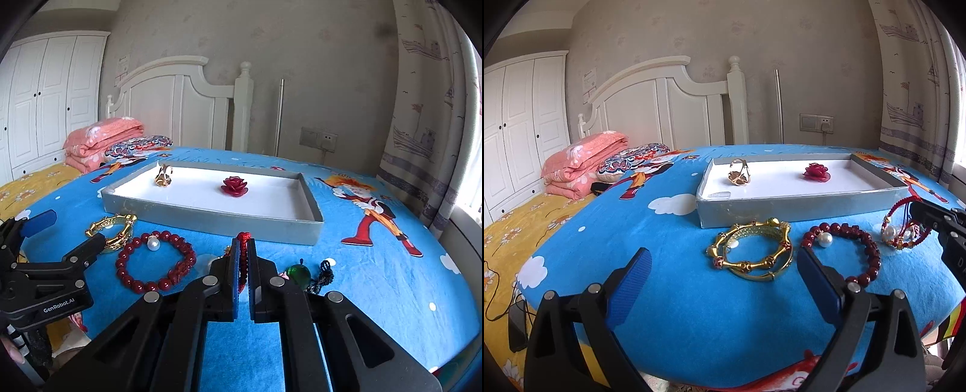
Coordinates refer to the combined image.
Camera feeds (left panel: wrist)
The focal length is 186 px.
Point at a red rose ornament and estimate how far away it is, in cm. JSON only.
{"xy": [235, 186], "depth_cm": 29.1}
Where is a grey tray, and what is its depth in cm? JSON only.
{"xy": [217, 220], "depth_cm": 19.6}
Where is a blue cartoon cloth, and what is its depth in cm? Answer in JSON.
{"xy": [376, 257], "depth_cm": 17.8}
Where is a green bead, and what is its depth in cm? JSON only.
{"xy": [299, 273], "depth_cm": 15.4}
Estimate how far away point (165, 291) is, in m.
0.130
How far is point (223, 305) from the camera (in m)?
0.067
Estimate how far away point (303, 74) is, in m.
0.704
